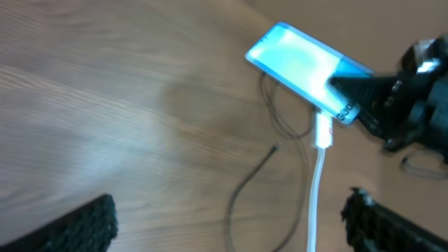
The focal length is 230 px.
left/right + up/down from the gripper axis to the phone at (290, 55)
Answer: right 0.085 m, up 0.025 m
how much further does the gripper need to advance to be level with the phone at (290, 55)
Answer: about 0.234 m
